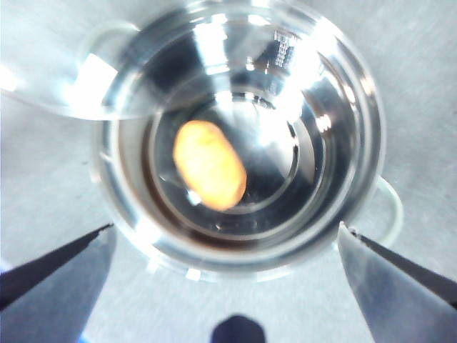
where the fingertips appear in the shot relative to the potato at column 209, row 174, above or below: Below.
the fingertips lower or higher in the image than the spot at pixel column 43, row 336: Higher.
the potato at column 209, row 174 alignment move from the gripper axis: Left: 0.8 inches, down: 1.3 inches.
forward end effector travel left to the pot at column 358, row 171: 5.2 inches.
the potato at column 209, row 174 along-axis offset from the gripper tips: 5.7 inches.
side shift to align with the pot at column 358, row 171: Right: 4.0 inches.
